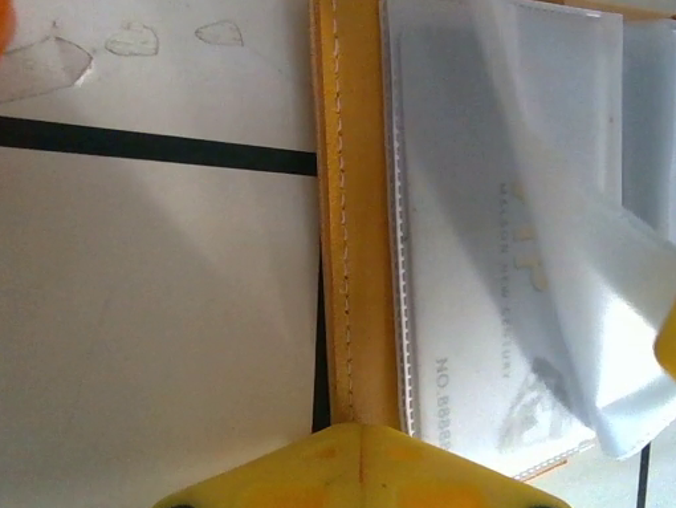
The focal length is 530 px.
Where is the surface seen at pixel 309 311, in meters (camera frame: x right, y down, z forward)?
(-0.005, 0.010, 0.092)

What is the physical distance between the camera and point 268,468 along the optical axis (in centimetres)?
7.4

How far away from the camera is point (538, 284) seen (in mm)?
105

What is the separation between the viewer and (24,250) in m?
0.072

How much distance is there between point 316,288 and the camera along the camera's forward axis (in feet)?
0.303

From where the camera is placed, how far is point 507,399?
0.103 m

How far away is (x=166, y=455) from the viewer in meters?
0.082

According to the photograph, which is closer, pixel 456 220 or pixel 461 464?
pixel 461 464

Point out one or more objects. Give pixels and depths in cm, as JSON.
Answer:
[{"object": "pale card", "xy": [485, 324], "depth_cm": 10.0}, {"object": "tan-brown leather card holder", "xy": [346, 204], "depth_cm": 8.7}]

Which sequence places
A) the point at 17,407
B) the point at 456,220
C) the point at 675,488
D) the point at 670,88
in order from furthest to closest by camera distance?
the point at 675,488
the point at 670,88
the point at 456,220
the point at 17,407

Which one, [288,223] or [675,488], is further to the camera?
[675,488]

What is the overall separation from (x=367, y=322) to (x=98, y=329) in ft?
0.139

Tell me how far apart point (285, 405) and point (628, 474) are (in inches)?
4.14

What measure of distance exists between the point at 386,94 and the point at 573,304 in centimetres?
5.8

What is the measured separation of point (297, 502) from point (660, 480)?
128mm

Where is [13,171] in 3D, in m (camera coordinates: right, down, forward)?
(-0.043, -0.011, 0.071)

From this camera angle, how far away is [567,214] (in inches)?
4.11

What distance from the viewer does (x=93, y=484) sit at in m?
0.078
